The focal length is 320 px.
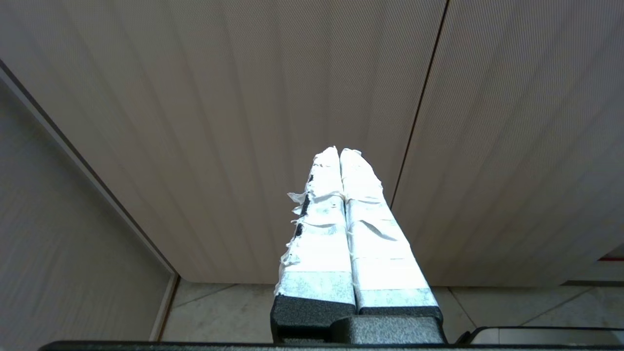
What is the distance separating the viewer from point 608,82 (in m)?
0.304

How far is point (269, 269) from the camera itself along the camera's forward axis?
2.167 ft

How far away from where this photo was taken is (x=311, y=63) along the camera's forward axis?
0.299 meters

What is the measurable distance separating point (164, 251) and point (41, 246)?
0.719 feet

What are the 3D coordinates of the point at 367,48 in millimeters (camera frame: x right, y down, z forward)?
(49, -120, 286)

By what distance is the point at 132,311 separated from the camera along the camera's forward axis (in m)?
0.592

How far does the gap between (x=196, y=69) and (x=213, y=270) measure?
1.564 ft

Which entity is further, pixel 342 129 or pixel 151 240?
pixel 151 240

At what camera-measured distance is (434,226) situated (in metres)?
0.518

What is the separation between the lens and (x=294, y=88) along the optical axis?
321 millimetres

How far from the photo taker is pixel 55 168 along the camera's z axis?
0.425m

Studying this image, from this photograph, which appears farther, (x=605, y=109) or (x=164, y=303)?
(x=164, y=303)

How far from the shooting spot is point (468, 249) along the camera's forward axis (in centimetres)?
57.6

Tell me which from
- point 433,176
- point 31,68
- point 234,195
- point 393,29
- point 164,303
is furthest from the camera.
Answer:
point 164,303

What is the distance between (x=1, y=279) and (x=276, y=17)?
1.375 ft

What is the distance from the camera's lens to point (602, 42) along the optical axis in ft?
0.903

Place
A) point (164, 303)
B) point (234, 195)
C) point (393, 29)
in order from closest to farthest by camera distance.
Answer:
point (393, 29) < point (234, 195) < point (164, 303)

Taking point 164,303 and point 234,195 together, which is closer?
point 234,195

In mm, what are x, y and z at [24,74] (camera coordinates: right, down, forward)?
(-291, -107, 316)

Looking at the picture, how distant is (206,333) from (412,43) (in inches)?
27.29

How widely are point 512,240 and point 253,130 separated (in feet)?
1.553

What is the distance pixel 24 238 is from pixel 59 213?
5.6 cm

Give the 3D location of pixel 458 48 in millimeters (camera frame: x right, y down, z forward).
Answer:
(131, -119, 283)
